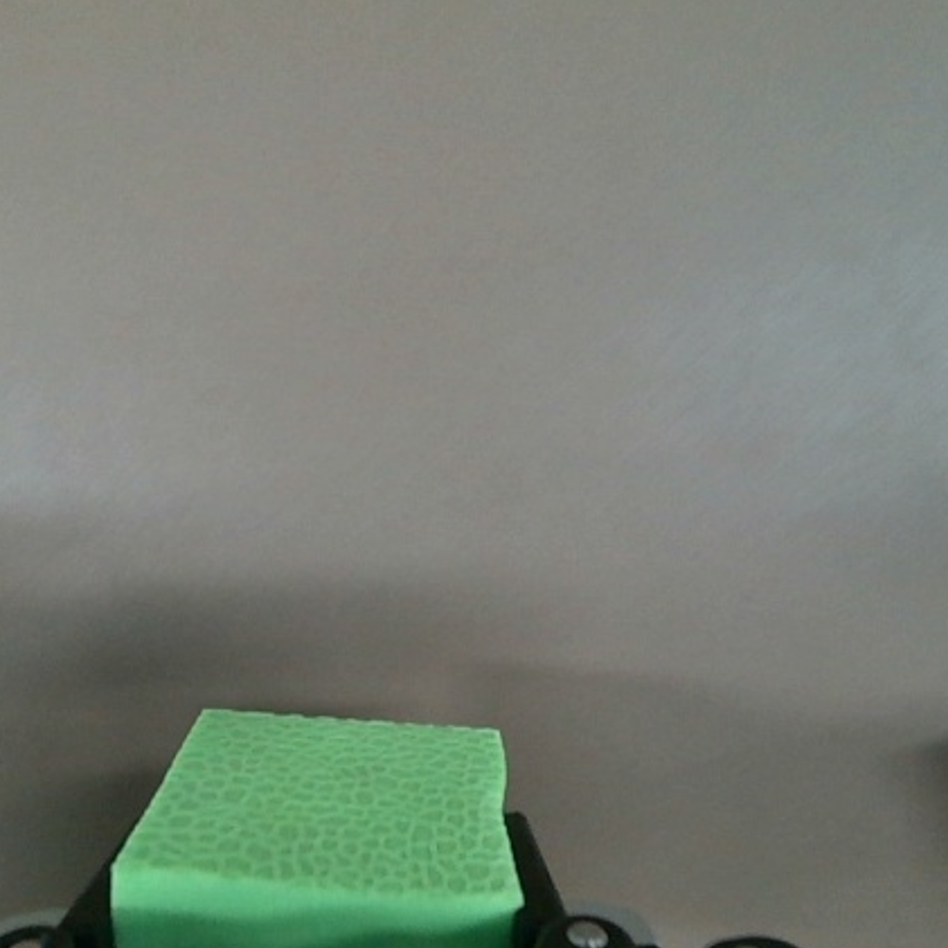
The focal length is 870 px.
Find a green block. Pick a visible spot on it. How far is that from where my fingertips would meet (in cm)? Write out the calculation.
Where the fingertips would meet: at (330, 850), depth ≈ 16.4 cm
Green block: at (316, 879), depth ≈ 12.6 cm
Ahead = object depth - fingertip depth = 12.6 - 16.4 = -3.8 cm
Right of the fingertips ≈ 0.0 cm
Down from the fingertips ≈ -0.9 cm
Total distance = sqrt(ahead^2 + right^2 + down^2) = sqrt((-3.8)^2 + 0.0^2 + (-0.9)^2) = 3.9 cm
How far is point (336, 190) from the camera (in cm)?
25.5
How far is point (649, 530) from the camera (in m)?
0.245
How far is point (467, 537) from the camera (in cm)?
25.3
